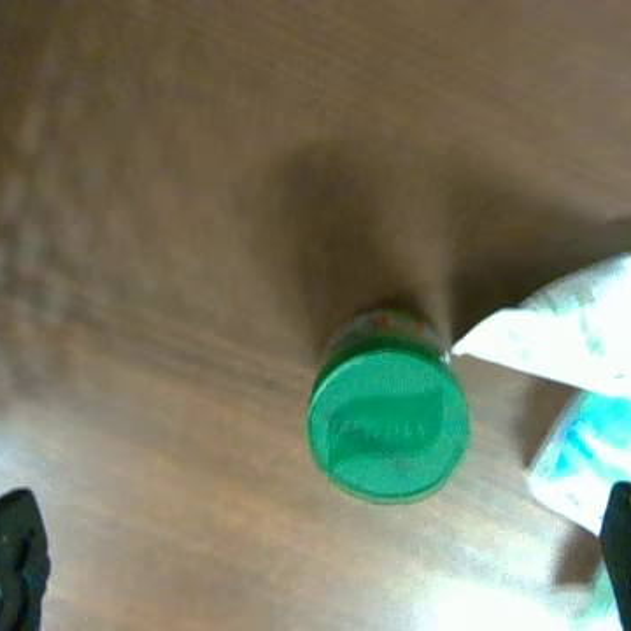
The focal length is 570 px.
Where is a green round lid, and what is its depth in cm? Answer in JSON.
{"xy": [389, 414], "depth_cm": 22.7}
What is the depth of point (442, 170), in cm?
28.8
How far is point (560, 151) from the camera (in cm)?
28.1
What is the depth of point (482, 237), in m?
0.293
